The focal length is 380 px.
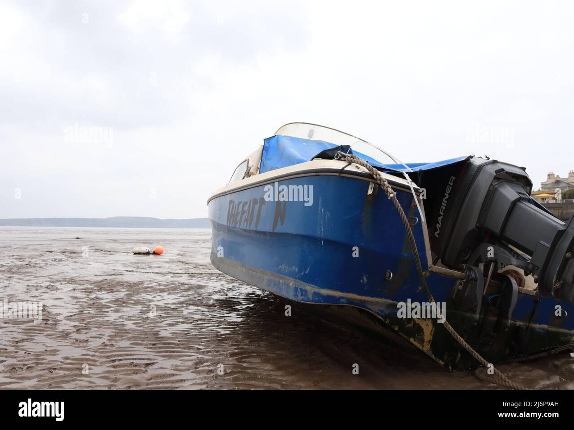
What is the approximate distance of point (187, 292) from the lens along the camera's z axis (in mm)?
6746

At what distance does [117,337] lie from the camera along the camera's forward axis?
3.89 metres

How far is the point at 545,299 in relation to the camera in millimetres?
3412

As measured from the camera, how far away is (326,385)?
285 centimetres

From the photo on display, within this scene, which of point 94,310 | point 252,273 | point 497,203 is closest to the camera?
point 497,203

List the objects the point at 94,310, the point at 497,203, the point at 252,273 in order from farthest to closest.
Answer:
1. the point at 94,310
2. the point at 252,273
3. the point at 497,203

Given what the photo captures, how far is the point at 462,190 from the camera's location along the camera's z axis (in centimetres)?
328

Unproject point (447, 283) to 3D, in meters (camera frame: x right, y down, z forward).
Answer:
(1.28, 0.55, 3.01)

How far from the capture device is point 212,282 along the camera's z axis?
26.1 ft

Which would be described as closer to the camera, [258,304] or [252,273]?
[252,273]

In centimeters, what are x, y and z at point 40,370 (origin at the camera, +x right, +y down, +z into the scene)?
(-192, 121, 294)

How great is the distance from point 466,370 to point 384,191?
178 centimetres

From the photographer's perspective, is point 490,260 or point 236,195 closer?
point 490,260

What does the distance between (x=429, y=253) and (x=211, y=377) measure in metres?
1.92

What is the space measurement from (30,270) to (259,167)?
7.29m

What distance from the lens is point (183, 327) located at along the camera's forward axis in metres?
4.38

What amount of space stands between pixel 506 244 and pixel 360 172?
1445 millimetres

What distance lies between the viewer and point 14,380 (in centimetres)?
276

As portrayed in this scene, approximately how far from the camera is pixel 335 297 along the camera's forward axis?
9.09 feet

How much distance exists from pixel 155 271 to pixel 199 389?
280 inches

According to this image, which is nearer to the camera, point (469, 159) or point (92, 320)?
point (469, 159)

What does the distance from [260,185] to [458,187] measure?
6.01 ft

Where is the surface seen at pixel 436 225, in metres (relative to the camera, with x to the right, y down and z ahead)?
(1.41, 0.10, 3.56)
